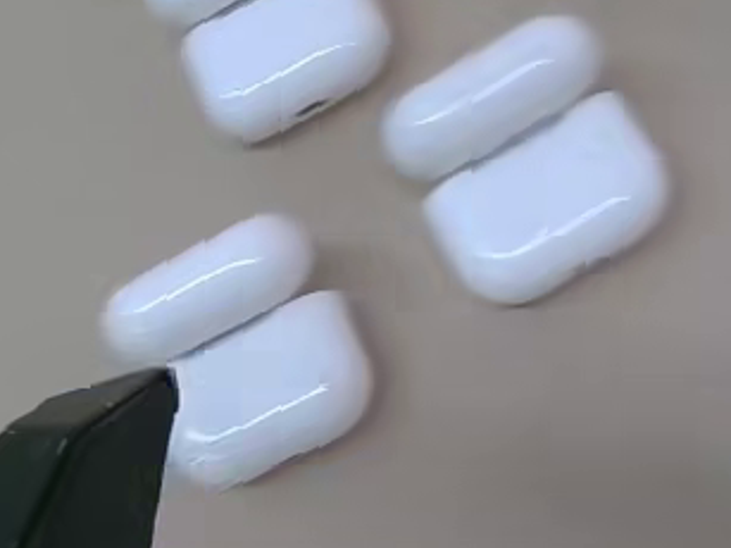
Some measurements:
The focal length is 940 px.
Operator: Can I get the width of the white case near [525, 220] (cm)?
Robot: 3.0
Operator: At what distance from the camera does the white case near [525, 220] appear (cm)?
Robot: 19.6
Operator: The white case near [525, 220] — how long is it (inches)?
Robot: 1.9
